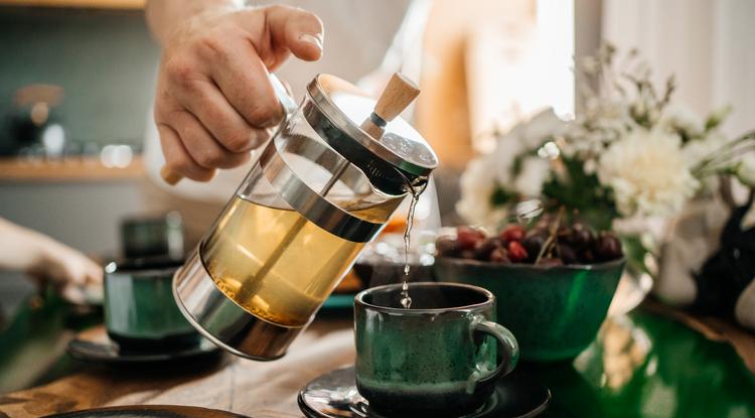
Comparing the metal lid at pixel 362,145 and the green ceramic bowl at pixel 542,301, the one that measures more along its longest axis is the green ceramic bowl.
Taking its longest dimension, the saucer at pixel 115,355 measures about 125 millimeters.
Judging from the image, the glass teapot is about 225 millimeters long.
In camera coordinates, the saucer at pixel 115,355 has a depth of 858 millimeters.
